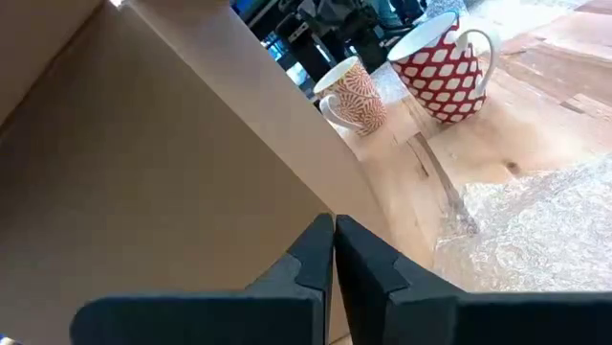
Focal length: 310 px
1. Would the mug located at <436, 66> have to move leftward in the picture to reach its centre?
yes
2. Which vertical edge of the frame is not the closest one to the bubble wrap located at <526, 242>, left or right?
left
3. Panning which way, left or right, would bring the mug through the centre of the view before it exits?
right
